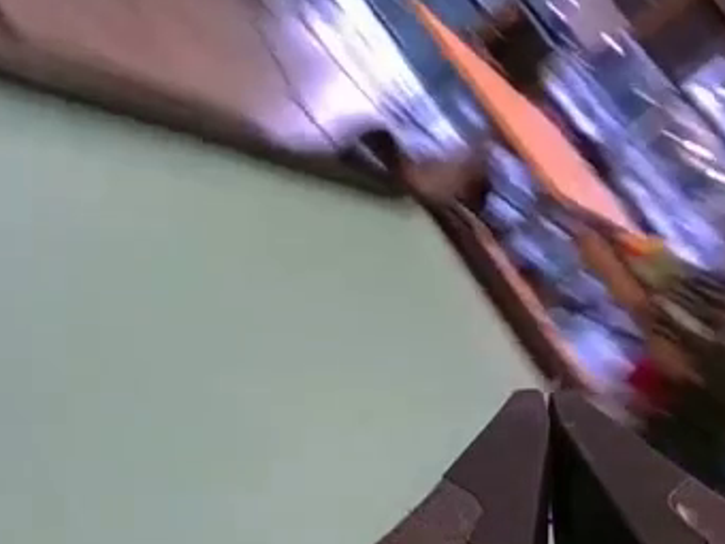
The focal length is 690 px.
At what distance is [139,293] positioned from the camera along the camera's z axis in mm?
383

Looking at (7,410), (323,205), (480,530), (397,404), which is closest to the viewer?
(480,530)

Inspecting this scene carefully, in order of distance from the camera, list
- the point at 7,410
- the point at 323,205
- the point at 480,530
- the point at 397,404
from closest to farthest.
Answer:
the point at 480,530 → the point at 7,410 → the point at 397,404 → the point at 323,205

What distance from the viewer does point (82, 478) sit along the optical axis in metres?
0.277

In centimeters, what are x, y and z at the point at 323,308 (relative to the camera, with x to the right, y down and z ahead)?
(-2.7, 2.7, 52.0)

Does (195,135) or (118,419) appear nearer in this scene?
(118,419)

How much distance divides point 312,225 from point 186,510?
1.118 feet

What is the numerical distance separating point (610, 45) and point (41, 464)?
12.132ft

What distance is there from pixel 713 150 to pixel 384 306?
3.264m

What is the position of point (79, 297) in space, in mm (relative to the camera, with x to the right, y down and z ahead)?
(-130, 13, 349)

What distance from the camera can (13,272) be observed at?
333mm

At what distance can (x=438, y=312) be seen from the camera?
0.685m

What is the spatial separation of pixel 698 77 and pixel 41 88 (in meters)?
3.540

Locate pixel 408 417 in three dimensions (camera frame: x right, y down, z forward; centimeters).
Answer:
(3.4, 10.4, 49.3)

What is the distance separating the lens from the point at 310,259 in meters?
0.565

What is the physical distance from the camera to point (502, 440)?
0.083m

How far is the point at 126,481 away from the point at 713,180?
3.565 m

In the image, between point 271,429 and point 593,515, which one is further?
point 271,429

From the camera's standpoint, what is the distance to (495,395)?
0.643 meters

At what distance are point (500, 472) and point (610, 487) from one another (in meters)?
0.012

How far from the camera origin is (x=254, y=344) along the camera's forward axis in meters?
0.423

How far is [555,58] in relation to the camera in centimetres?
354.9

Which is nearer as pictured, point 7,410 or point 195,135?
point 7,410
